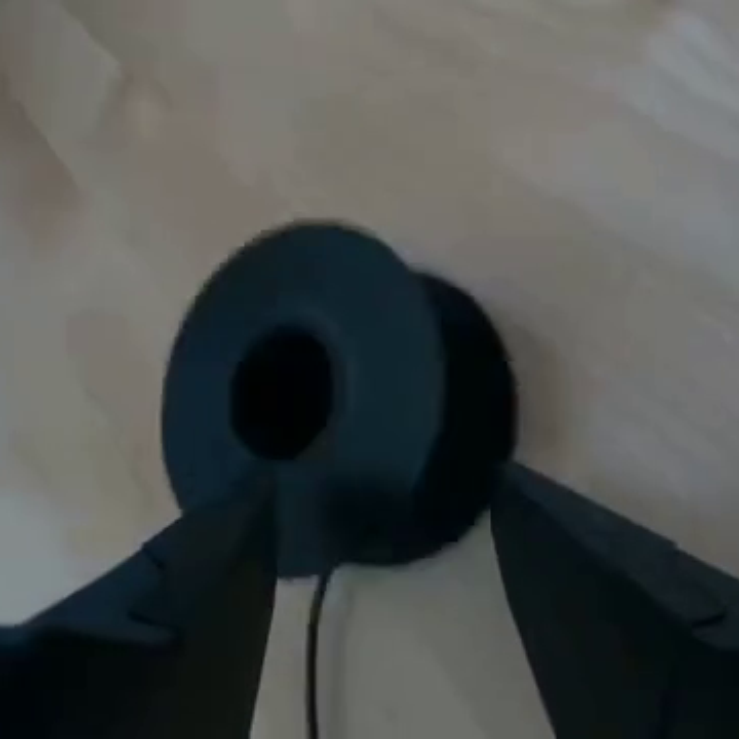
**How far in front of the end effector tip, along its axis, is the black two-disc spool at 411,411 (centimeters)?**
0.7 centimeters.

